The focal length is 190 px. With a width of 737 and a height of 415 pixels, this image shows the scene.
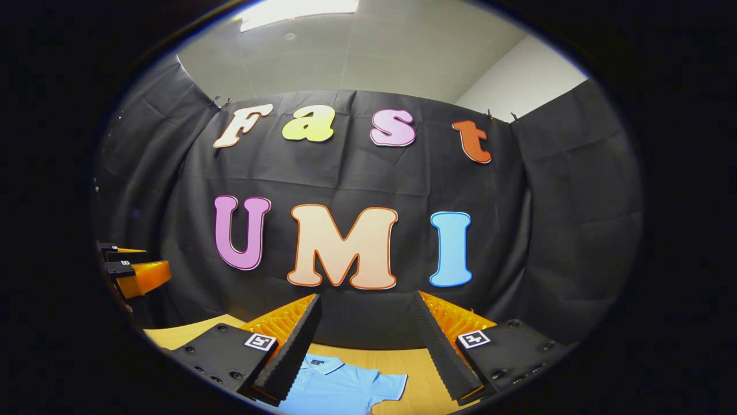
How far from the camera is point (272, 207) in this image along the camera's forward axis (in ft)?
1.889

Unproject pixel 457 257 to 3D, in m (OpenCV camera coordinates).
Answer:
(0.320, 0.187, 0.590)

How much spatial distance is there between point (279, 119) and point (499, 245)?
1.151 m

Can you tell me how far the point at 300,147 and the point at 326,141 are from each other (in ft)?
0.352

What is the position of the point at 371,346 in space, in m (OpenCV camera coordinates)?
(0.011, 0.587, 0.527)

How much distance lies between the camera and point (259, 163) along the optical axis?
1.975ft

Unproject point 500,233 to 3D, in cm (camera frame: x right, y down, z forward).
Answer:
(54.8, 9.9, 61.7)

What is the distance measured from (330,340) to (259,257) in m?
0.442

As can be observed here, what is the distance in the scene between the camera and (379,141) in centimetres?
71.1

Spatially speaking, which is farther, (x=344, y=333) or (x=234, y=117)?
(x=234, y=117)

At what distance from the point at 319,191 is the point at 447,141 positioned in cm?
61.3

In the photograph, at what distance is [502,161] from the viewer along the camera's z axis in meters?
0.723

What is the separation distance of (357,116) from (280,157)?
1.336 feet

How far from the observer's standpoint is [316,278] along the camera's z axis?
1.809 ft

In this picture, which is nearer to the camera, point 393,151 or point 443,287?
point 443,287

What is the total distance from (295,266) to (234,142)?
675mm

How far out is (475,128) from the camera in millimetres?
781

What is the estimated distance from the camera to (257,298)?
0.519 metres

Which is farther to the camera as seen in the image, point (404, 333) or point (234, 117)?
point (234, 117)

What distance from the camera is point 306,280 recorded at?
0.546 m

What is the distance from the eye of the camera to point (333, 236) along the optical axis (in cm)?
58.6
